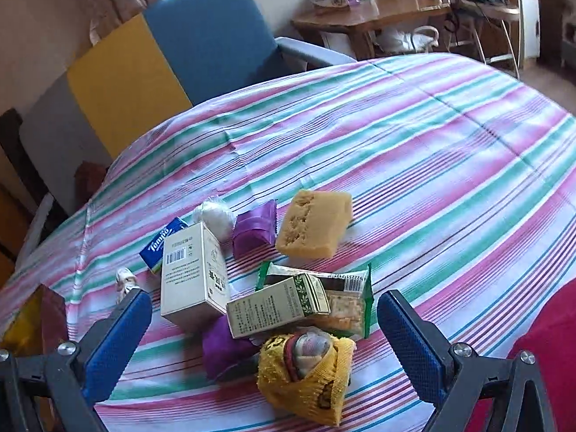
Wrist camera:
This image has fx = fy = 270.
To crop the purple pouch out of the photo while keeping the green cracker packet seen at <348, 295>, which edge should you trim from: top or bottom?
Top.
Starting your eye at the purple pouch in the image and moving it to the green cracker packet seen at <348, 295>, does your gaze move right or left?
Right.
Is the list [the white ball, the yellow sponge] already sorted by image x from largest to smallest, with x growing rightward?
No.
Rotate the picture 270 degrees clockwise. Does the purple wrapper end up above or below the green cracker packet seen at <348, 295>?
Below.
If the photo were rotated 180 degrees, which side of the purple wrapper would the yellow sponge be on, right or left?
Left.
